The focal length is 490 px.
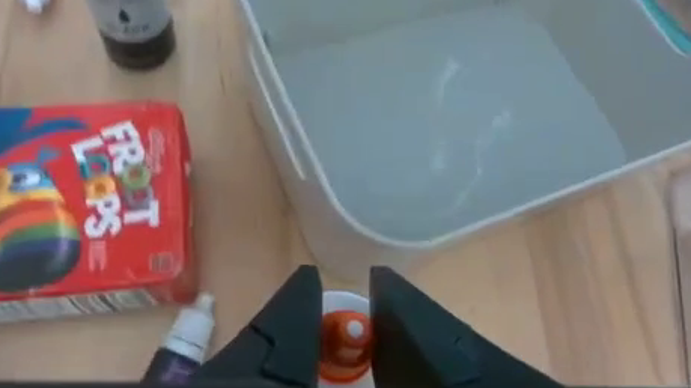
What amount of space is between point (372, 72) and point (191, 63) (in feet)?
0.308

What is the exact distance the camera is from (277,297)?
8.7 centimetres

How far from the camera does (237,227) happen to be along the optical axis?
0.706 ft

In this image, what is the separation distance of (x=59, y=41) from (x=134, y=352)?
161mm

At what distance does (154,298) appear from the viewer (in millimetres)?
176

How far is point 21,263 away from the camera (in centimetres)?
15.4

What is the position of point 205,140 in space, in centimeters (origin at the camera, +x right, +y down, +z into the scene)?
(-6.7, -2.5, 22.9)

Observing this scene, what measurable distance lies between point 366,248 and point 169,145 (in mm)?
87

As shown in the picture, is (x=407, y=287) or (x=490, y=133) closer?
(x=407, y=287)

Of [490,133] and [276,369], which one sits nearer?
[276,369]

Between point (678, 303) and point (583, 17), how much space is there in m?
0.153

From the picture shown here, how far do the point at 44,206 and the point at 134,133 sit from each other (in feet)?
0.136

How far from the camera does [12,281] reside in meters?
0.151

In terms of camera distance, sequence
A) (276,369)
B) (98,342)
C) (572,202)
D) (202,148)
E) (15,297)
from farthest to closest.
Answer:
(572,202) > (202,148) > (98,342) > (15,297) > (276,369)

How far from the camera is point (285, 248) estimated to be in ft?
0.708

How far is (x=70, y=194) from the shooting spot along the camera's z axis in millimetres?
167

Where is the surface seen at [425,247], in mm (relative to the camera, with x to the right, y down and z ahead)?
(22, 15, 141)

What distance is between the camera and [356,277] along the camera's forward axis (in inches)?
7.84

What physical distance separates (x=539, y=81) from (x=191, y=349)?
8.93 inches

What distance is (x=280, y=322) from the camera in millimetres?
75

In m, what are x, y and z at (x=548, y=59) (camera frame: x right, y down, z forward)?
(0.114, -0.076, 0.286)

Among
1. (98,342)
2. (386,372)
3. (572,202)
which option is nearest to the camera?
(386,372)
